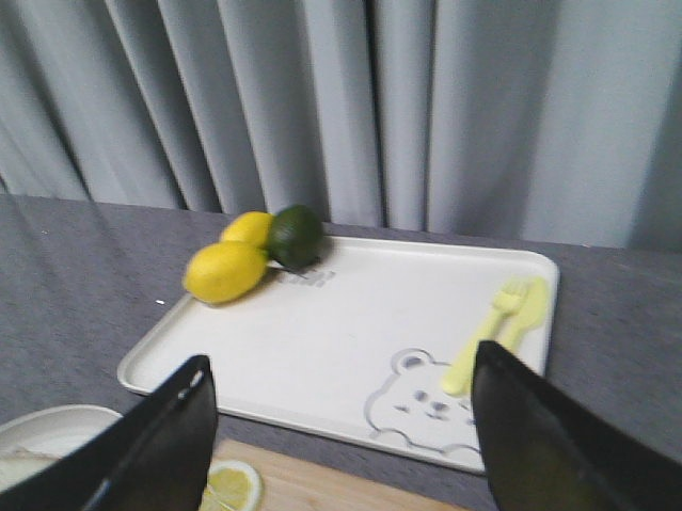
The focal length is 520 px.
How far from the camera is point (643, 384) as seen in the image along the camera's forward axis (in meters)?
0.414

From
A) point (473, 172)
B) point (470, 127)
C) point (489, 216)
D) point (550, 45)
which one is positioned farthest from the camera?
point (489, 216)

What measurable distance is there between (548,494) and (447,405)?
1.164 ft

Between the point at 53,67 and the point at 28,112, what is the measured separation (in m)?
0.101

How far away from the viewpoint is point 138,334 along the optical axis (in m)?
0.548

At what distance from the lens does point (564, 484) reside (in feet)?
0.238

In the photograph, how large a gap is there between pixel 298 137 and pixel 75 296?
1.089 ft

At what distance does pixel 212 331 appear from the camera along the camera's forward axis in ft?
1.753

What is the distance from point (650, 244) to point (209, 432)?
0.576 m

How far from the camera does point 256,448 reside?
0.391 meters

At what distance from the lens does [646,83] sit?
0.478 meters

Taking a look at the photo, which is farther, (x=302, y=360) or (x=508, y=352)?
(x=302, y=360)

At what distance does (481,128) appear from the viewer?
569 millimetres

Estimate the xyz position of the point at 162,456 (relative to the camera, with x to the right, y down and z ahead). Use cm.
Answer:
(-2.8, 3.1, 8.3)

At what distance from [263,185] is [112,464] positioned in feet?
2.166

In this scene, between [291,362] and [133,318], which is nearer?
[291,362]

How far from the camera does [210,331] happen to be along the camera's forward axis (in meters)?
0.535

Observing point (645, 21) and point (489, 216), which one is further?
point (489, 216)

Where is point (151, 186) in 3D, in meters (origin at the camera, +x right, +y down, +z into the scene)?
(-0.291, -0.106, 0.804)

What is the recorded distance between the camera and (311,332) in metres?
0.518

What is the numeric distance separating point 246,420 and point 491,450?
0.363 m

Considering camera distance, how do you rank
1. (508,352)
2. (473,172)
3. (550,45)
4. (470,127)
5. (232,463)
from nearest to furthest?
(508,352) → (232,463) → (550,45) → (470,127) → (473,172)

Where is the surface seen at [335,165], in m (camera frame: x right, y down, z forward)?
(-0.007, -0.111, 0.647)
